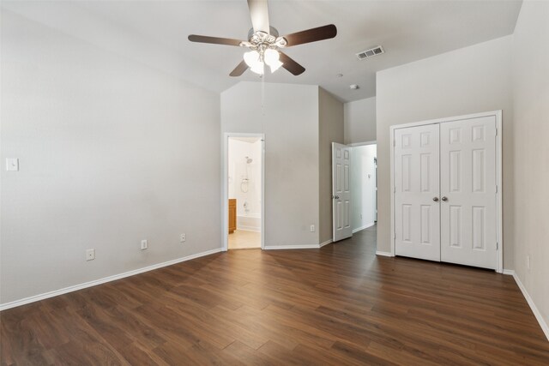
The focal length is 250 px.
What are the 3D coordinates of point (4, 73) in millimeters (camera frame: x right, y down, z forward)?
(-2619, -1066, 2465)

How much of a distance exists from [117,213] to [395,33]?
4227 millimetres

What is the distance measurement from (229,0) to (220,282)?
3.11 m

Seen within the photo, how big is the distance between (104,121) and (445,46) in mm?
4633

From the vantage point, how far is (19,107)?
8.36ft

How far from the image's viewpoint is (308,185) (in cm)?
484

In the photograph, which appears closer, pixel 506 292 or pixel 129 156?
pixel 506 292

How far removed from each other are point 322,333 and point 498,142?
333 cm

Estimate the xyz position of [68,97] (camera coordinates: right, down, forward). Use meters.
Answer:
(-2.33, -0.97, 2.87)

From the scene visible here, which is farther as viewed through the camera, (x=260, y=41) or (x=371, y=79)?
(x=371, y=79)

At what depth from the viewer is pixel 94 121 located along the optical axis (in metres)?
3.07

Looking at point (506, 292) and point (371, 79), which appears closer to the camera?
point (506, 292)

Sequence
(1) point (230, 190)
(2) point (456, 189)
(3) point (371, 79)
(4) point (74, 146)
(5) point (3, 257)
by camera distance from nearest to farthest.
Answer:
(5) point (3, 257)
(4) point (74, 146)
(2) point (456, 189)
(3) point (371, 79)
(1) point (230, 190)

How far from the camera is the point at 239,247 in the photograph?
16.3ft

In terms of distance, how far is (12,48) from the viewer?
250 cm

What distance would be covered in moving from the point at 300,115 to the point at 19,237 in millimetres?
4254

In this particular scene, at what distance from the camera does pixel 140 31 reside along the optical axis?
302 centimetres

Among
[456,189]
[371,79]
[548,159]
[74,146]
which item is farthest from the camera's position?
[371,79]

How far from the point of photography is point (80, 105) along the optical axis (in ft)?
9.71

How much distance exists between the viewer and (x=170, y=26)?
2.96 meters

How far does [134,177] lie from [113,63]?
4.85 feet

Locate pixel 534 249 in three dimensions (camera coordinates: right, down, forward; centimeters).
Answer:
(237, 60, 231)

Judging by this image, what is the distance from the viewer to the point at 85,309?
246cm
